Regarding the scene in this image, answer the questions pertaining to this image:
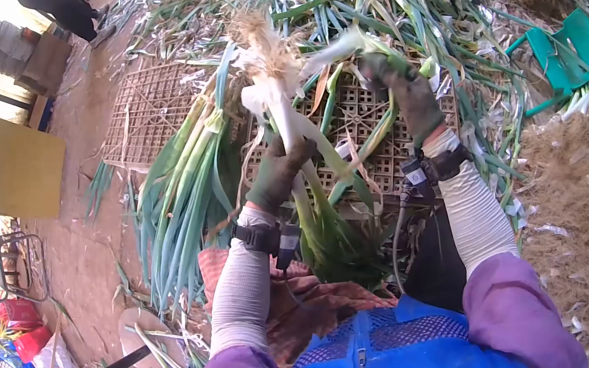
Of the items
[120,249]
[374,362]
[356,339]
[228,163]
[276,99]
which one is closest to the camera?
[374,362]

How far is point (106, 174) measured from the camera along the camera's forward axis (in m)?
1.05

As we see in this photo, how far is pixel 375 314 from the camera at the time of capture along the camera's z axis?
0.38 metres

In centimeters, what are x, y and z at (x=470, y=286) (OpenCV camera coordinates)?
(23.6, 13.7, 26.5)

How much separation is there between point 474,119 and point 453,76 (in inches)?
6.80

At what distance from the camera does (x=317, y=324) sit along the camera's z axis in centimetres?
44.3

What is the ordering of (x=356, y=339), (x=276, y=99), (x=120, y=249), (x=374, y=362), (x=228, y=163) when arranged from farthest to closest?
(x=120, y=249), (x=228, y=163), (x=276, y=99), (x=356, y=339), (x=374, y=362)

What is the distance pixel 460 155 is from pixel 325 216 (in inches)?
11.85

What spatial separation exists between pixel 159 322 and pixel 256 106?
1040 millimetres

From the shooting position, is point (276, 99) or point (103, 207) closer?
point (276, 99)

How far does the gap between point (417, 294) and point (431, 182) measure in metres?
0.23

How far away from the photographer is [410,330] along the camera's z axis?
0.854 ft

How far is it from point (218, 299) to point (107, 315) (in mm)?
1245

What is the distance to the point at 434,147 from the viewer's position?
1.034 ft

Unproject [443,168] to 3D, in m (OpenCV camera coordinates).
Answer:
(0.207, -0.020, 0.313)

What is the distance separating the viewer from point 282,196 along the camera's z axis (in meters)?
0.40

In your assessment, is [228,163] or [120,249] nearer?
[228,163]

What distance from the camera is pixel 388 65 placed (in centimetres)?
30.0

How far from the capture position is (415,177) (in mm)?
355

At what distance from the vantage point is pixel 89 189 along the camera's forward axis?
108.2 cm

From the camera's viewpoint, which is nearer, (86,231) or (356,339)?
(356,339)

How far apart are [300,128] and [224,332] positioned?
329 mm

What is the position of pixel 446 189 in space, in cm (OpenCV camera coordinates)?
(21.9, 0.9, 32.4)
